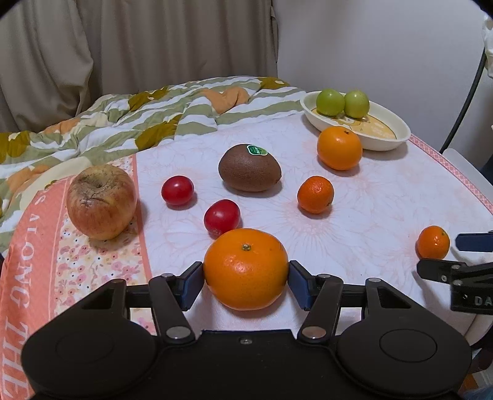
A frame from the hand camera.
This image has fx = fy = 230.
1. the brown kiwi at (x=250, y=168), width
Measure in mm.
64 mm.
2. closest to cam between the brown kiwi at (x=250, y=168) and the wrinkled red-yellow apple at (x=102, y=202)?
The wrinkled red-yellow apple.
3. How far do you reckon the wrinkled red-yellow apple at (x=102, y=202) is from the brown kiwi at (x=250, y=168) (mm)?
139 mm.
